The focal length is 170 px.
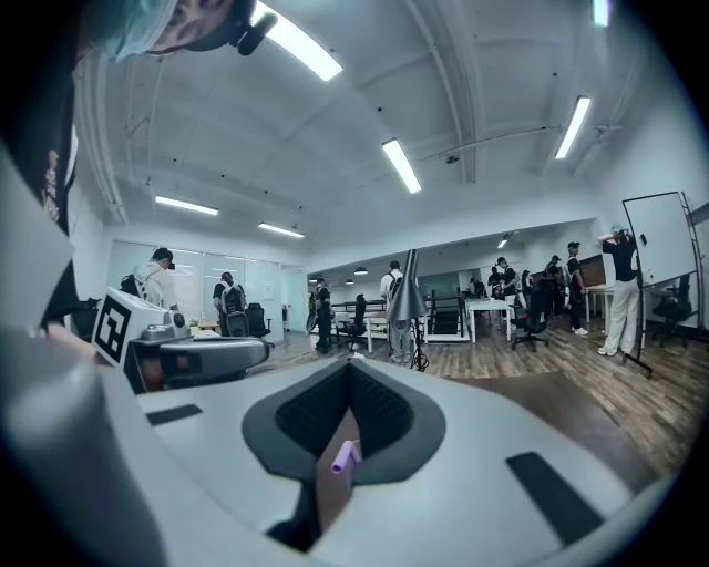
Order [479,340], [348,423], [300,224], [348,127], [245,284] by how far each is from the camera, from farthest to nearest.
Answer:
[300,224] → [245,284] → [479,340] → [348,127] → [348,423]

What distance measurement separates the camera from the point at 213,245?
346.7 cm

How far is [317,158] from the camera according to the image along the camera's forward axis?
271.5 cm

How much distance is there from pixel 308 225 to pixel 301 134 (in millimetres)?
3185

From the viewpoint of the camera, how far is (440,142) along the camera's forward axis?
7.268 feet

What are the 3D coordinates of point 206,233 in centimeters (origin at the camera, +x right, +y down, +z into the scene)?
(-373.2, -120.4, 333.3)

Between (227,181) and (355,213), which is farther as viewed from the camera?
(355,213)

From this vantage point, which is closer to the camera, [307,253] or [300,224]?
[300,224]

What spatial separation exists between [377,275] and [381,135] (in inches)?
148.48

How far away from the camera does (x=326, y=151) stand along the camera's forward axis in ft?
8.381

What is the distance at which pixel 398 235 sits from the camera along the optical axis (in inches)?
159.13

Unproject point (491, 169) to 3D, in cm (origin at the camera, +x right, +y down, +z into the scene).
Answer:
(283.1, -229.7, 250.7)

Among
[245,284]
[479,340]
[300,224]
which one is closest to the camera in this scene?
[479,340]

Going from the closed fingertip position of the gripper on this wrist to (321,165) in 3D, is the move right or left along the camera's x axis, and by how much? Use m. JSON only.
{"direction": "left", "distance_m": 0.640}

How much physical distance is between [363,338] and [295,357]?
68.68 inches

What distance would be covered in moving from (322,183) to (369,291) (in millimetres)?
3447

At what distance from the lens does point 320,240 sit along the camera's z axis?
5.628 m

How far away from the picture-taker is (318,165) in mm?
2890

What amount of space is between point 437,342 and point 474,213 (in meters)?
2.880

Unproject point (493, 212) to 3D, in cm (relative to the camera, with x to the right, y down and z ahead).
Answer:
(288.1, -142.6, 274.1)

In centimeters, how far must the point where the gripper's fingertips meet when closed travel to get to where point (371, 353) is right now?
315.7

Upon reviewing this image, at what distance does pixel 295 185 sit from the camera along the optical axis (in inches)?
134.12

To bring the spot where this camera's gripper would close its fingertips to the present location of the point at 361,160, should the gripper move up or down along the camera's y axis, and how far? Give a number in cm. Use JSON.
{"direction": "up", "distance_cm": 236.2}

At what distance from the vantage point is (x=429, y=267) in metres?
5.618

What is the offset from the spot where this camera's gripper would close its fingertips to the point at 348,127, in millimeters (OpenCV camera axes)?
(-89, -2452, 1979)

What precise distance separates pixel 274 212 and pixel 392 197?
3.241 metres

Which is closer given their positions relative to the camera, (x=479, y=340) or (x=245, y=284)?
(x=479, y=340)
